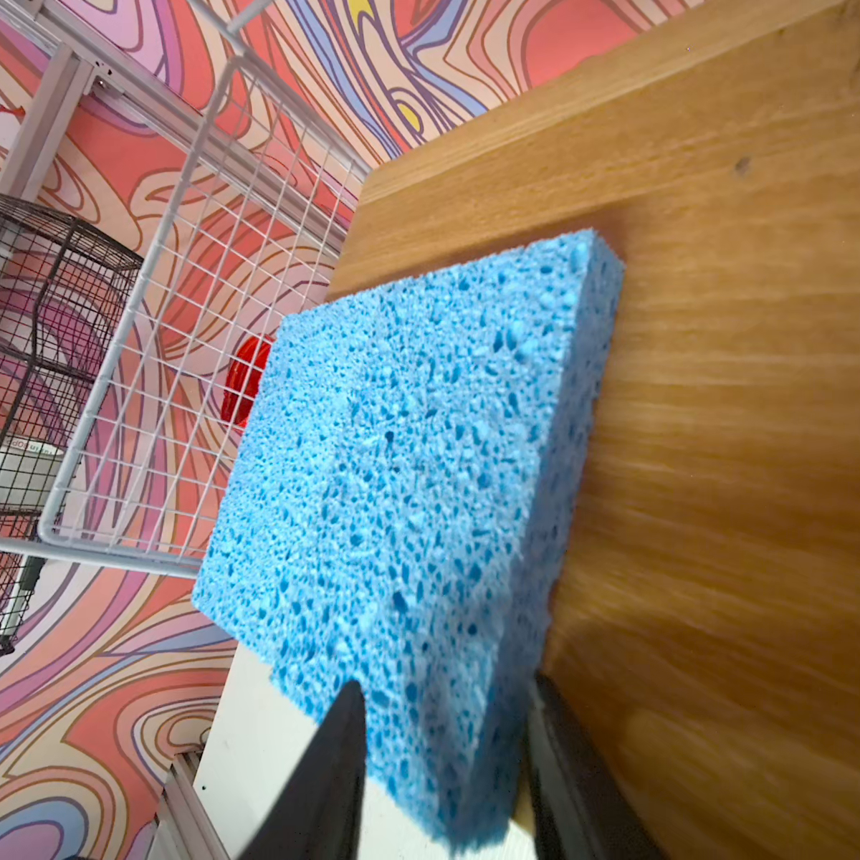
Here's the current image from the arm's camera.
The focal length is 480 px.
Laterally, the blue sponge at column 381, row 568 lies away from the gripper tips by 1.3 centimeters left.
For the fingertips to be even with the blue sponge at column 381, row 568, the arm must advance 3.1 centimeters.
